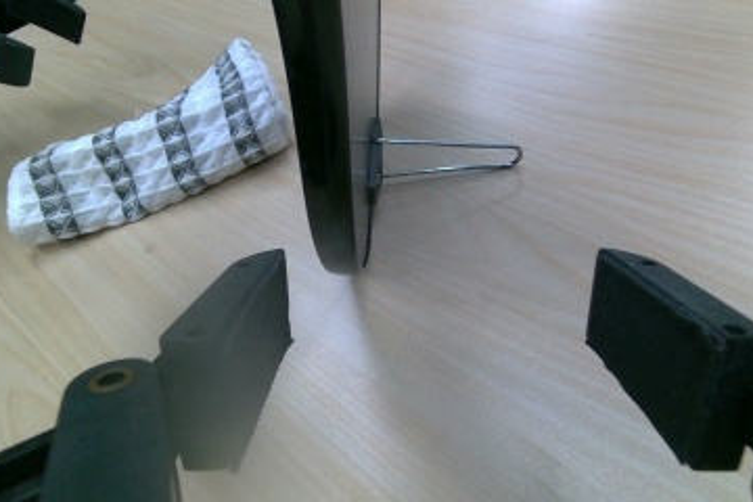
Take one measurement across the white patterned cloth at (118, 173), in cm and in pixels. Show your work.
True size ≈ 15.3 cm
Opposite edges: (13, 234), (273, 86)
Apparent size = √((273 - 13)² + (234 - 86)²) = 299 px
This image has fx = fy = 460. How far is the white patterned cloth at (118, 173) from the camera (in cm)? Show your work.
Depth = focal length · true size / apparent size = 460 · 15.3 / 299 = 23.5 cm
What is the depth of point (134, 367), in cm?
6.5
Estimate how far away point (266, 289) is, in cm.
8.9
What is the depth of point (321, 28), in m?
0.075
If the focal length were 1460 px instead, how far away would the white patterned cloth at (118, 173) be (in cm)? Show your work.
Depth = focal length · true size / apparent size = 1460 · 15.3 / 299 = 74.7 cm
